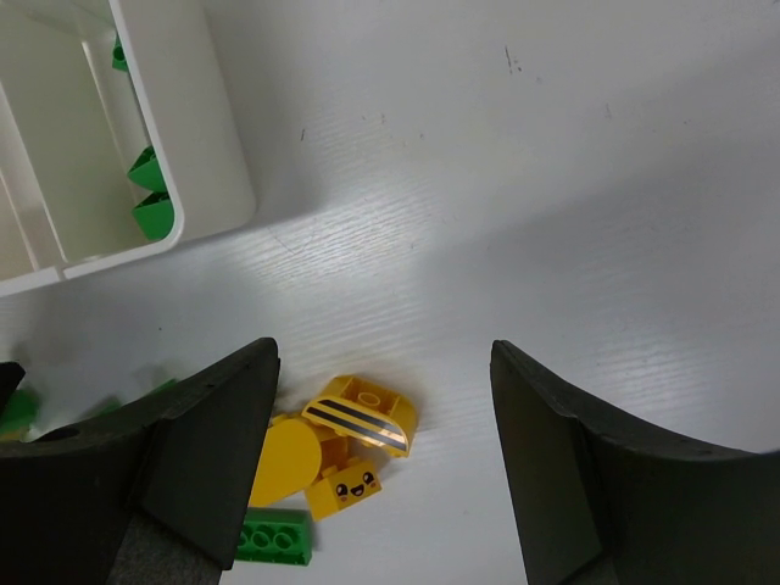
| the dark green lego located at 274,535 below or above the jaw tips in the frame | below |
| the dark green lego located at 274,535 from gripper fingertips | 228 millimetres |
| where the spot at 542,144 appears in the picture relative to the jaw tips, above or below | above |
